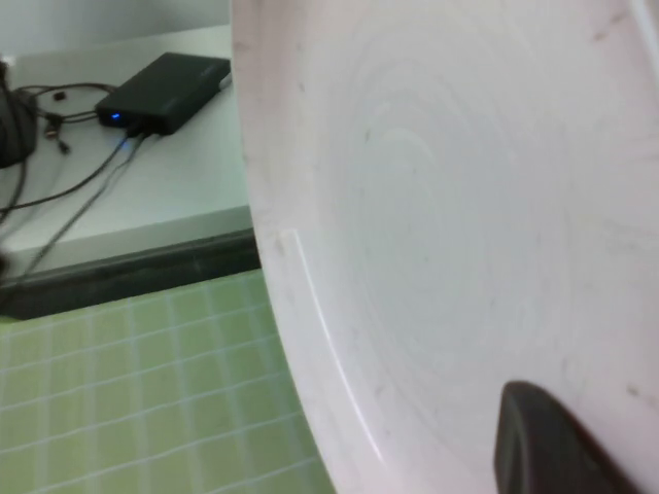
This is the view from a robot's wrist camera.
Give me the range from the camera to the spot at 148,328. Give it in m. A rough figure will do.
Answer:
approx. 0.61 m
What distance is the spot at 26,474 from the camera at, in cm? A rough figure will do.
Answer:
approx. 50 cm
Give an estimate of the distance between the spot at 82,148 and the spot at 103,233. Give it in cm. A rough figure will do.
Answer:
approx. 21 cm
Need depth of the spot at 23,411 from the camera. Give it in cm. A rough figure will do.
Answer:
approx. 55 cm
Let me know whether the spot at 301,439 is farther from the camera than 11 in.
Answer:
yes
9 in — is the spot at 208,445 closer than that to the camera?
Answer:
no
